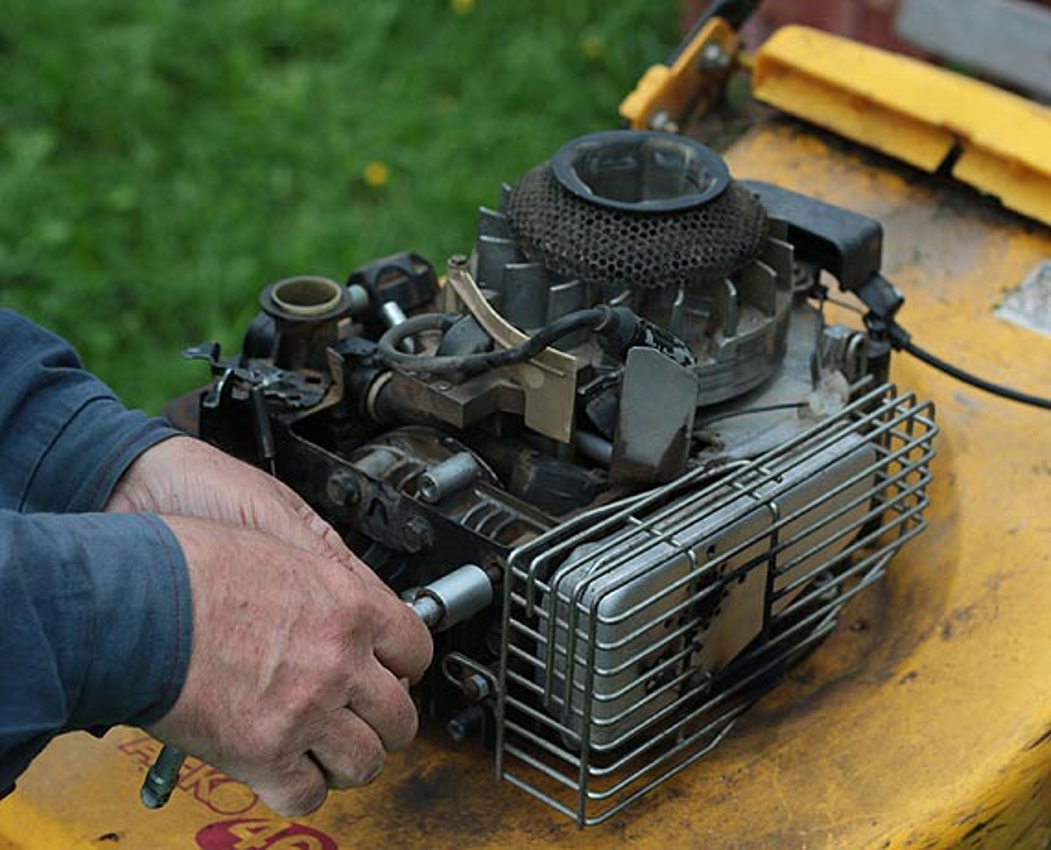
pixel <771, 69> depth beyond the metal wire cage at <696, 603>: 42 cm.
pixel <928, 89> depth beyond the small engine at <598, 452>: 32 cm.
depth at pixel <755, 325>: 124 cm.
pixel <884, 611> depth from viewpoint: 129 cm.
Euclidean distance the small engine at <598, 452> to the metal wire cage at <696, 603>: 9 cm.
